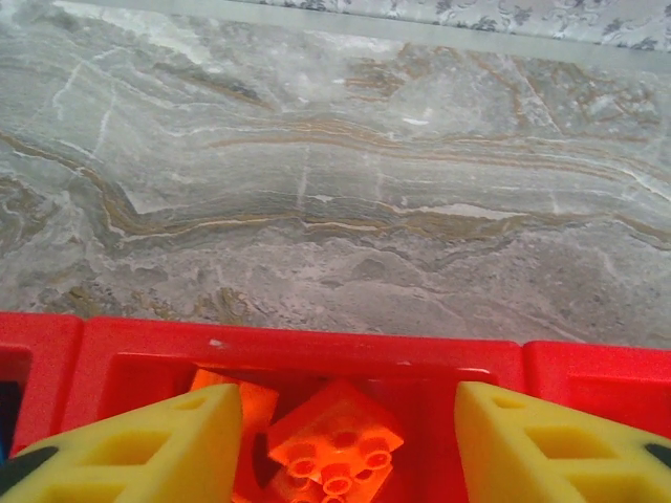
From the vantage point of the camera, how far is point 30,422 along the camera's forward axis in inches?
3.86

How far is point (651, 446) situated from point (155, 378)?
114 mm

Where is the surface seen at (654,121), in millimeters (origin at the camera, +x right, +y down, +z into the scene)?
(190, -79, 245)

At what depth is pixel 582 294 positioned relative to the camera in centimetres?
20.6

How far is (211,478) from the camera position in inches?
2.97

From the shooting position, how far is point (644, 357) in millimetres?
119

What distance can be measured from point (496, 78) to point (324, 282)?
0.533 ft

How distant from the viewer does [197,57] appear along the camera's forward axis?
22.8 cm

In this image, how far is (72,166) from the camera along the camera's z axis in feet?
0.661

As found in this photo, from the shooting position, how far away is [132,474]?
0.057 meters

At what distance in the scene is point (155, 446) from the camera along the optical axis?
0.070m

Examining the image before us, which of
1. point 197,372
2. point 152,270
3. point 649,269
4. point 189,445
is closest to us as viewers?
point 189,445

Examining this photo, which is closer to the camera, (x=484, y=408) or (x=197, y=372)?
(x=484, y=408)

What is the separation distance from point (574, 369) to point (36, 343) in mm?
145

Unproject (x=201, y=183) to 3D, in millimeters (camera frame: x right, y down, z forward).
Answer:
(-69, -34, 205)

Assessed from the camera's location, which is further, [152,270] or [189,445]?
[152,270]

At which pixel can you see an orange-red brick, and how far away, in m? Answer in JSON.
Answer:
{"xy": [336, 441], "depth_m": 0.108}

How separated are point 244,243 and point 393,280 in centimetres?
7.4
